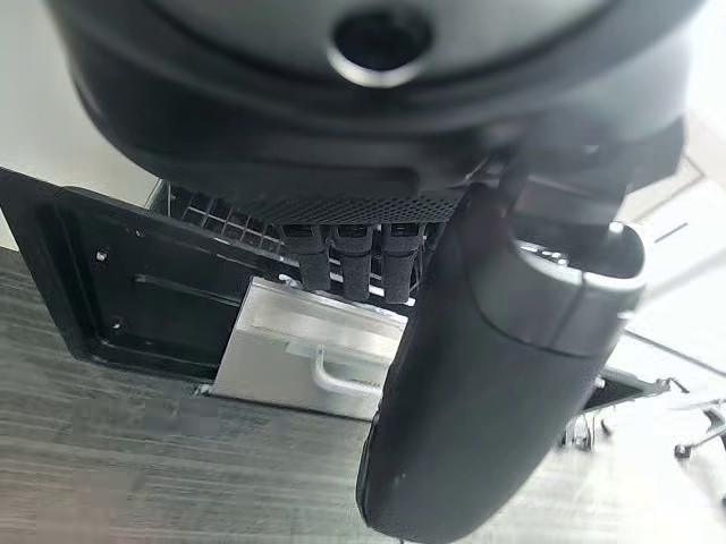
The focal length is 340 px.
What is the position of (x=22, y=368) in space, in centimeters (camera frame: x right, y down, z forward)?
(-54.9, 12.4, 51.9)

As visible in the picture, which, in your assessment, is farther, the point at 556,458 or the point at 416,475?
the point at 556,458

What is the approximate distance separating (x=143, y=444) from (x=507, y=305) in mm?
680

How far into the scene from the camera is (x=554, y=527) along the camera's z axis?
856mm

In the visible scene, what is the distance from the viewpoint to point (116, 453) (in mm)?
527

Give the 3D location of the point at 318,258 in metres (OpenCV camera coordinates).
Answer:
(-0.029, -0.014, 0.160)

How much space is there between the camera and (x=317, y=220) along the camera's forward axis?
9.6cm

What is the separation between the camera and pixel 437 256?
6.1 centimetres

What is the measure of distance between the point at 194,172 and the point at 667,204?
617mm

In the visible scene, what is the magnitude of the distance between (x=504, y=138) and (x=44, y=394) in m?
0.732

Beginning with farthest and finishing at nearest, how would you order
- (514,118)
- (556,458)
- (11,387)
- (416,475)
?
1. (556,458)
2. (11,387)
3. (416,475)
4. (514,118)

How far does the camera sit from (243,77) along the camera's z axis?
0.045 m

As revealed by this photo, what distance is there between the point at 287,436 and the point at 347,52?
27.84 inches

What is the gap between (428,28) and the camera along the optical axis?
0.131 feet

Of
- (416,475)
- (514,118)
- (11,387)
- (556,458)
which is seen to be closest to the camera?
(514,118)

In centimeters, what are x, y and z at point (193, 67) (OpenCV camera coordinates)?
(-2.4, -2.8, 4.4)

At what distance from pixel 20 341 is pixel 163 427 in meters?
0.258

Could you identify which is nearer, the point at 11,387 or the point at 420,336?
the point at 420,336

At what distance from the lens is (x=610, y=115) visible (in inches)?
1.78

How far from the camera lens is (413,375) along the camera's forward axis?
0.065m

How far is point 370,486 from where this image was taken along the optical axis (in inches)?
3.00

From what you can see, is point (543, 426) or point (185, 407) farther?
point (185, 407)

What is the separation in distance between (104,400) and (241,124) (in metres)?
0.684
